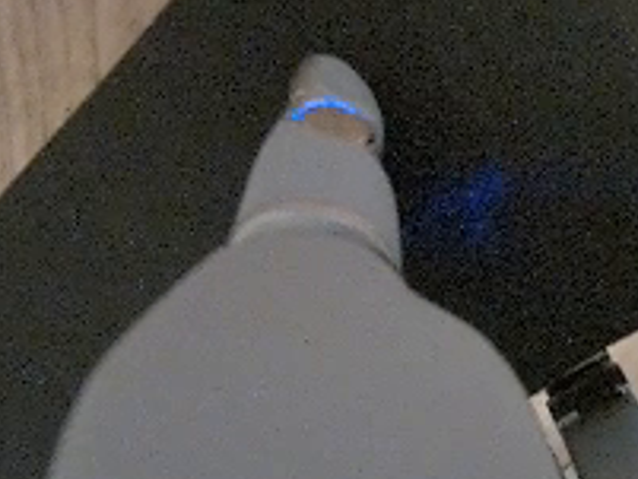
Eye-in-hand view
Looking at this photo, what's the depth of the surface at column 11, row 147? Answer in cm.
21.2 cm
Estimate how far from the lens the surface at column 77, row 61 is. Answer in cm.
19.9 cm
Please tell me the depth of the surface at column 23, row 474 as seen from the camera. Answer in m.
0.178 m
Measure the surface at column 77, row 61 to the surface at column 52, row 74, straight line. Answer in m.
0.007 m
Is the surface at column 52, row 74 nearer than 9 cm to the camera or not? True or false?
False
